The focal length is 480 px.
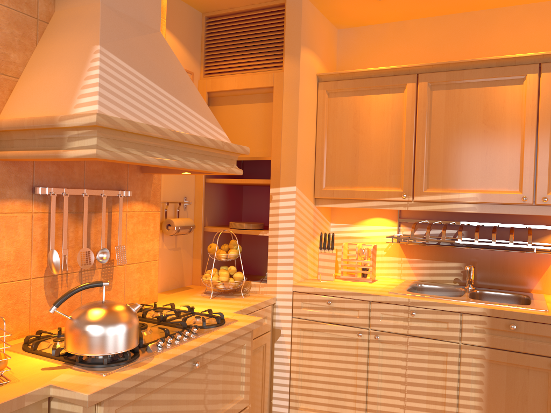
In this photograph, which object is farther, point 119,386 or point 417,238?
point 417,238

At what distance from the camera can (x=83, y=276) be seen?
207 cm

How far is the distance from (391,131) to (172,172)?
4.19 feet

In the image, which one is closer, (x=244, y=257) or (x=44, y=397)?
(x=44, y=397)

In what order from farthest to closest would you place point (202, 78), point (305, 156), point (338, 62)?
point (338, 62) → point (202, 78) → point (305, 156)

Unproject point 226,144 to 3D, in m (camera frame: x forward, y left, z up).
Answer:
(2.03, 0.21, 0.26)

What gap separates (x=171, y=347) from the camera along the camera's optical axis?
175 centimetres

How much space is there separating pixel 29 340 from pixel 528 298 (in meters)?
2.38

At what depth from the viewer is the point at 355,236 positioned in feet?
10.4

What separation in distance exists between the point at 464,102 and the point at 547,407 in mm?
1539

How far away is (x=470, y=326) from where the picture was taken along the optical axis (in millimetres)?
2295

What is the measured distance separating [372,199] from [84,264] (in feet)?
5.28

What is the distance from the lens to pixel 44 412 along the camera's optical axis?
1.40 m

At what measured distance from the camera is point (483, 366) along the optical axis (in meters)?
2.28

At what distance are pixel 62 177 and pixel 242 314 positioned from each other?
102 cm

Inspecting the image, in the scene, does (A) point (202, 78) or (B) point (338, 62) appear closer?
(A) point (202, 78)

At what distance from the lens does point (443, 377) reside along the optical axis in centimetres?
236

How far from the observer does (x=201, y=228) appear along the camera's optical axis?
2996 mm

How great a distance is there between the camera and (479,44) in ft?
9.28

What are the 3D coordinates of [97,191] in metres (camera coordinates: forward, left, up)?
(2.08, 0.78, 0.06)

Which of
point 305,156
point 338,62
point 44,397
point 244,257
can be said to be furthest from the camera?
point 244,257

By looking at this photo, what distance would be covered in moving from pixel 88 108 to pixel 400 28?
2222 millimetres

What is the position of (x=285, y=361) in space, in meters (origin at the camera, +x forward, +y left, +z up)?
(2.73, -0.06, -0.89)
